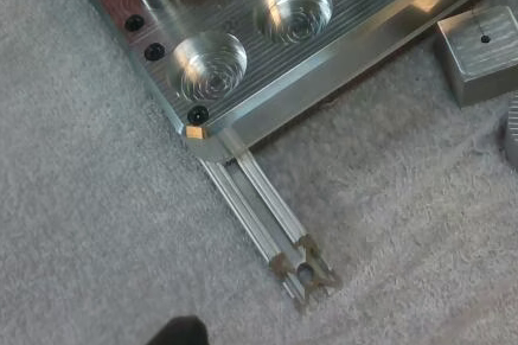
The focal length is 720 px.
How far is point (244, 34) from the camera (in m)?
0.36
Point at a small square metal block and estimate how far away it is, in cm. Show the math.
Position in the image: (488, 57)
Edge pixels: (471, 12), (500, 94)
Apparent span = sqrt((500 - 471)^2 + (94 - 12)^2) = 87 px
Real span ≈ 4.6 cm
Depth = focal length * real span / apparent span = 720 * 4.6 / 87 = 38.1 cm
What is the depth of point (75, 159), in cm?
41.3
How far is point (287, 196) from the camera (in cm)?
38.6
